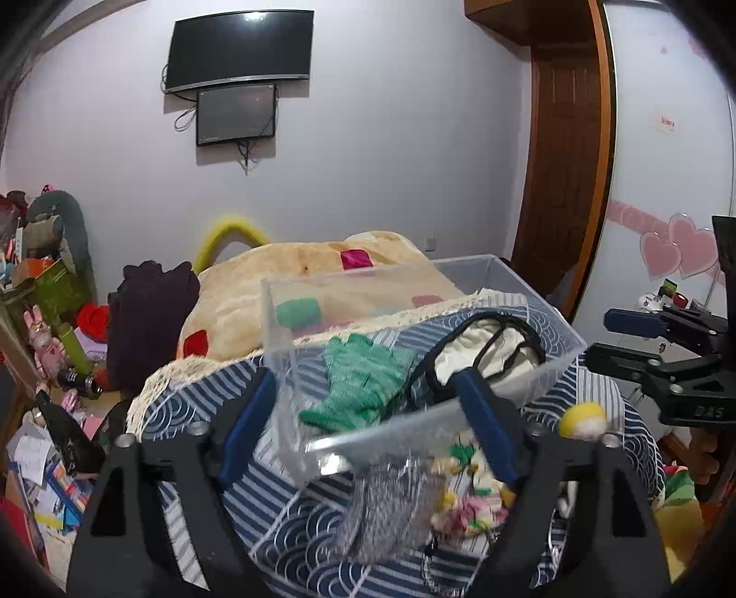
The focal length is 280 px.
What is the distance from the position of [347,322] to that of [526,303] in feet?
0.617

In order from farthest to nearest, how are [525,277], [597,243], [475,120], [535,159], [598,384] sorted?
[525,277] → [535,159] → [475,120] → [597,243] → [598,384]

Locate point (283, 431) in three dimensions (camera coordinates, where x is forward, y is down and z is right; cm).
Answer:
(13.3, 7.1, -4.5)

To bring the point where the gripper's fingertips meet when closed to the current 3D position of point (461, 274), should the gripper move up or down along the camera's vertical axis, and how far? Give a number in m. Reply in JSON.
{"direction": "up", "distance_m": 0.060}

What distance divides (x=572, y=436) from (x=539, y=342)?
0.098 metres

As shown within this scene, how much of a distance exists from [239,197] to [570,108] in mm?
2242

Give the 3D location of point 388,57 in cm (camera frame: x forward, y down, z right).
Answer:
(116.5, -134.7, 11.6)

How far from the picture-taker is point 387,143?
143.7 centimetres

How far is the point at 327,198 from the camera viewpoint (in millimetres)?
1464

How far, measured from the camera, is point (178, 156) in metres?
1.015

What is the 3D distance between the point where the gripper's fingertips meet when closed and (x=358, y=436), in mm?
39

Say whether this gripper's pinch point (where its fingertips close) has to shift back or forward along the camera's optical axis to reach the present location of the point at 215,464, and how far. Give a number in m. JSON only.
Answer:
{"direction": "back", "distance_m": 0.073}

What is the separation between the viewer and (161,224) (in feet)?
3.700

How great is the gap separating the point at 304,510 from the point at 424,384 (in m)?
0.136

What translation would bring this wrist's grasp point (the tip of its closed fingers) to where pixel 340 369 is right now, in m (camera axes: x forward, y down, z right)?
(0.085, 0.022, -0.021)

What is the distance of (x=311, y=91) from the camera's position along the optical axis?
113.7 cm

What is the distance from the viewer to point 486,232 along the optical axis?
208.7 cm

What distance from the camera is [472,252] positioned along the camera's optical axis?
2.121 metres

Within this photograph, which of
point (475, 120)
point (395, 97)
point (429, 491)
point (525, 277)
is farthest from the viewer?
point (525, 277)

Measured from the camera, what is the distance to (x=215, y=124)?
97.9 cm

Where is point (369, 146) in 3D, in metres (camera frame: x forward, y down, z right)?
(1.410, -0.833, 0.007)

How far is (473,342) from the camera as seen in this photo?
25.9 centimetres

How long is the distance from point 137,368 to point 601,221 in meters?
1.729

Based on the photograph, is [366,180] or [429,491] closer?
[429,491]

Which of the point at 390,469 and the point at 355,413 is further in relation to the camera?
the point at 355,413

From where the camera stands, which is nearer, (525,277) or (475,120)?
(475,120)

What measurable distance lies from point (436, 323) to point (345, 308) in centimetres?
10.6
